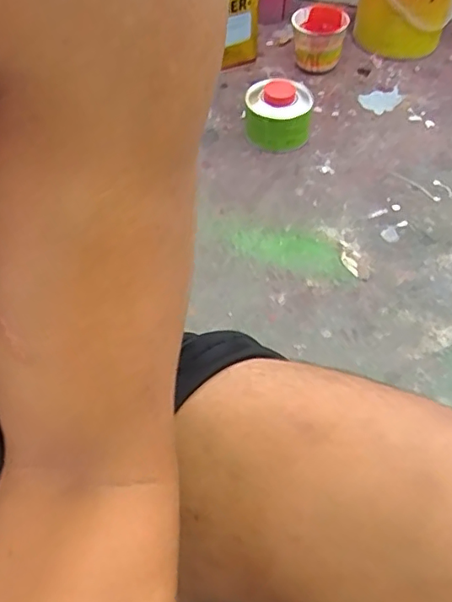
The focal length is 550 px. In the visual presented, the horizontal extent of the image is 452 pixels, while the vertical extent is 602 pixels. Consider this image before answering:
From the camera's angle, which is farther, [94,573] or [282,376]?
[282,376]

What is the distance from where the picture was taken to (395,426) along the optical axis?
0.283 metres

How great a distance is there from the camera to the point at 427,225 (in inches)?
28.79

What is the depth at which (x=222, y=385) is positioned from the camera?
342 mm

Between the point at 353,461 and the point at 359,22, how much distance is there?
0.912m

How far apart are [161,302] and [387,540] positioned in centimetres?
15.5

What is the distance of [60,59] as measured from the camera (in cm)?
15.7

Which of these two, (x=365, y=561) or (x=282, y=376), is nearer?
(x=365, y=561)

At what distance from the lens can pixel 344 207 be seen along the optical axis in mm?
750

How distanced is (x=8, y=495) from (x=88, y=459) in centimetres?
5.2

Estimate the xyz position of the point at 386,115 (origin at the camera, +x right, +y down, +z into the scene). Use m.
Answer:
(0.258, -0.298, 0.876)

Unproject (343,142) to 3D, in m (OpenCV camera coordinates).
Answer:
(0.183, -0.247, 0.852)

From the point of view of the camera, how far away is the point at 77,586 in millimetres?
217

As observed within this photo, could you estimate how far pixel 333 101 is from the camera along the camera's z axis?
897 mm

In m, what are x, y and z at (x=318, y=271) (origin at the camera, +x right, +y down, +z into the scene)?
(0.115, -0.036, 0.682)

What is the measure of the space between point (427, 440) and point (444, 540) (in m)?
0.046

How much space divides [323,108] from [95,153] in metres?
0.787

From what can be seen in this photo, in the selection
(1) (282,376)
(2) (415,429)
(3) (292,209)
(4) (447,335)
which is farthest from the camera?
(3) (292,209)

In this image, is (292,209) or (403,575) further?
(292,209)

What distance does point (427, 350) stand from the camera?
0.613 meters

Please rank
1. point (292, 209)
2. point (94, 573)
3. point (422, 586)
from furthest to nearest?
point (292, 209)
point (422, 586)
point (94, 573)

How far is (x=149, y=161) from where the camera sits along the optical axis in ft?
0.639

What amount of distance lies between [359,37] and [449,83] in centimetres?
18.3
